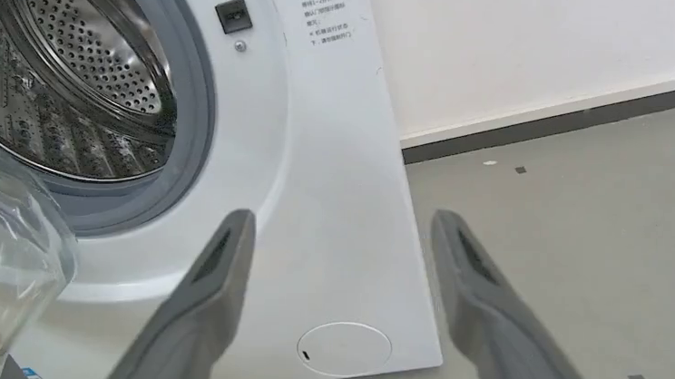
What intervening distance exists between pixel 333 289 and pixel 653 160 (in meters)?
0.679

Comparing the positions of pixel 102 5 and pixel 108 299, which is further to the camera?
pixel 102 5

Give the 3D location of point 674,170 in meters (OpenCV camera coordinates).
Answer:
(0.584, -0.034, 0.765)

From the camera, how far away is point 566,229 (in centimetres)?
72.4

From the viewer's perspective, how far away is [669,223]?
2.218 feet

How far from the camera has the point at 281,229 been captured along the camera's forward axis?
0.428m

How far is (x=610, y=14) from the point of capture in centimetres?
79.7

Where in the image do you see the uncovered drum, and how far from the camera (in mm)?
(56, 58), 750 mm

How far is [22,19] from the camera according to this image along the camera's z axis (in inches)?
28.04

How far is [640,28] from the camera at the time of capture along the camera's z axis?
2.655 ft

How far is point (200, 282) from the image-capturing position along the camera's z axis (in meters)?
0.086

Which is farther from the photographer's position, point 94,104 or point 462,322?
point 94,104

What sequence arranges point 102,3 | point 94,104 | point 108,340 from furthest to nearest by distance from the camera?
1. point 94,104
2. point 102,3
3. point 108,340

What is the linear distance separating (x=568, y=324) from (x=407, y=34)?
55.1 cm

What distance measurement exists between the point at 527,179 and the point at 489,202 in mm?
97

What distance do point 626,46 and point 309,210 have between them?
29.80 inches

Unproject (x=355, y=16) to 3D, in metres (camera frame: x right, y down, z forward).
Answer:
(0.012, -0.121, 0.314)

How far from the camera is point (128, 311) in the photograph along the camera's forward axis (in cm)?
50.7
